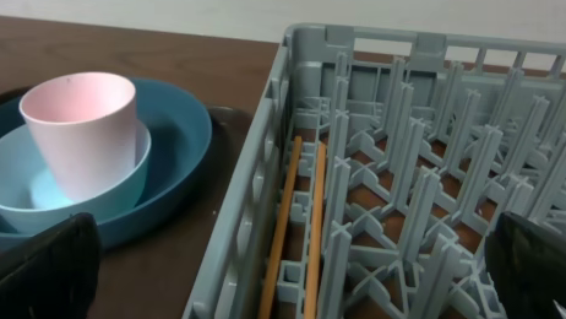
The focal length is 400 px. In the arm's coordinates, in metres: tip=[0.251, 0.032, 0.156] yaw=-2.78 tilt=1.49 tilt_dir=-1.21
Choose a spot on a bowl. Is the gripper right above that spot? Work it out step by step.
Bowl: at (15, 184)
Where the gripper would land: below the image
Gap right in the image ≈ -0.210 m
Gap up in the image ≈ 0.167 m
Image right, in the arm's axes = (cos(yaw), sin(yaw)) = (cos(-2.78), sin(-2.78)) = (-0.935, -0.354)
Image up, in the arm's axes = (-sin(yaw), cos(yaw)) = (0.354, -0.935)
Move = gap right × image right + gap up × image up = -0.210 × (-0.935, -0.354) + 0.167 × (0.354, -0.935) = (0.255, -0.082) m
Target = tip + move = (0.251, 0.032) + (0.255, -0.082) = (0.506, -0.050) m
Length of the move = √(0.255² + (-0.082)²) = 0.268 m
Lined up (within 0.02 m)? 0.268 ≥ 0.02, so no
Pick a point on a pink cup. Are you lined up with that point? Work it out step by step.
Pink cup: at (77, 109)
Where the gripper would land: below the image
Gap right in the image ≈ -0.168 m
Gap up in the image ≈ 0.204 m
Image right, in the arm's axes = (cos(yaw), sin(yaw)) = (cos(-2.78), sin(-2.78)) = (-0.935, -0.354)
Image up, in the arm's axes = (-sin(yaw), cos(yaw)) = (0.354, -0.935)
Move = gap right × image right + gap up × image up = -0.168 × (-0.935, -0.354) + 0.204 × (0.354, -0.935) = (0.229, -0.131) m
Target = tip + move = (0.251, 0.032) + (0.229, -0.131) = (0.480, -0.099) m
Length of the move = √(0.229² + (-0.131)²) = 0.264 m
Lined up (within 0.02 m)? 0.264 ≥ 0.02, so no
